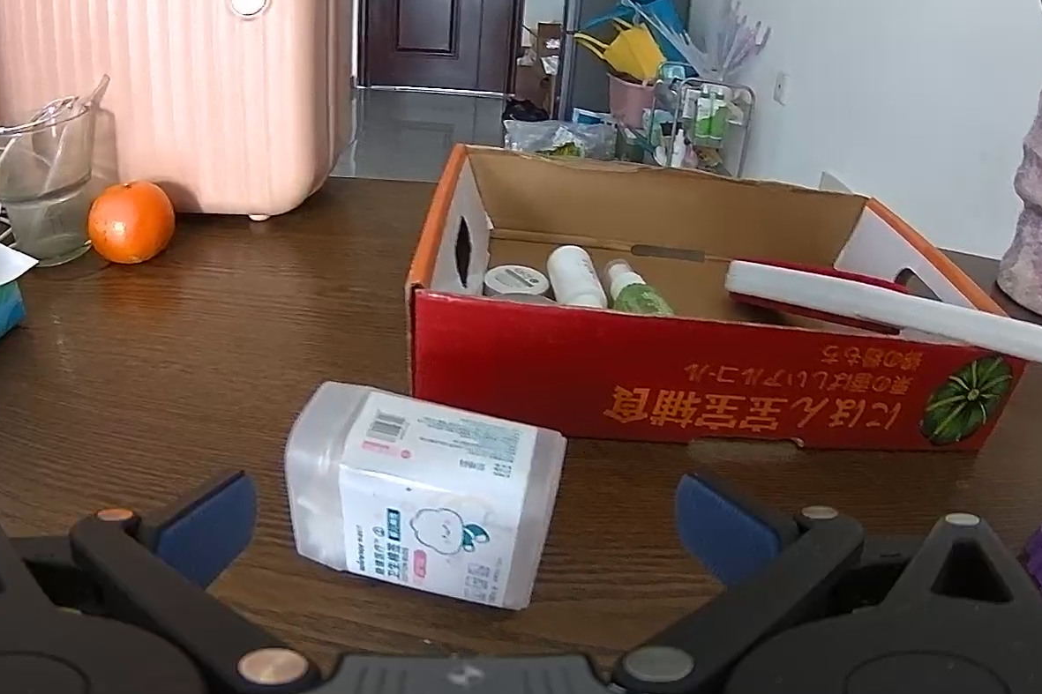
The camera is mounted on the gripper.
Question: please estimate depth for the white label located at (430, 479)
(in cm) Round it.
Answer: 19 cm

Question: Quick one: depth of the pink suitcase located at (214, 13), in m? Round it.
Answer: 0.40 m

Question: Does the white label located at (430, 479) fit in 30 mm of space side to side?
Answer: No

